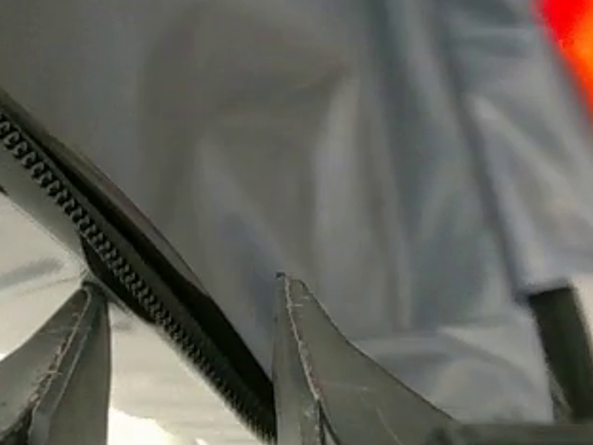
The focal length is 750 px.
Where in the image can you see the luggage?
(244, 40)

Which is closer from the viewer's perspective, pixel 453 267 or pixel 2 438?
pixel 2 438

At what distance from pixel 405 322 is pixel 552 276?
0.06 m

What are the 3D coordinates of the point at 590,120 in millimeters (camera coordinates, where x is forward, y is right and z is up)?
(335, 127, 44)

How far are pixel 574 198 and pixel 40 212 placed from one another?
0.26 meters

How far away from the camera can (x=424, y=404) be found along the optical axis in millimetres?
87

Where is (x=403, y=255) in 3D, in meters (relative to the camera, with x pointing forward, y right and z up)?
(0.314, 0.044, -0.014)

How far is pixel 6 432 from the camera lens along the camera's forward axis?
0.242ft

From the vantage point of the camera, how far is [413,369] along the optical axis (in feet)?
0.94

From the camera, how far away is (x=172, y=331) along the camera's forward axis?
139mm

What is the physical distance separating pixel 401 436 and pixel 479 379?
8.87 inches

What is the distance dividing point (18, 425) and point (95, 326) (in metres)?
0.04

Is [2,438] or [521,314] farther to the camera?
[521,314]

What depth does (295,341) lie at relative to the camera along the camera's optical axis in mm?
112

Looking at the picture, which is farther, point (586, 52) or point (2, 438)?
point (586, 52)

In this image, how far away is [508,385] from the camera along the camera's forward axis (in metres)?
0.29

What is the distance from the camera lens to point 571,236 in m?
0.31

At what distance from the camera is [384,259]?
313 mm
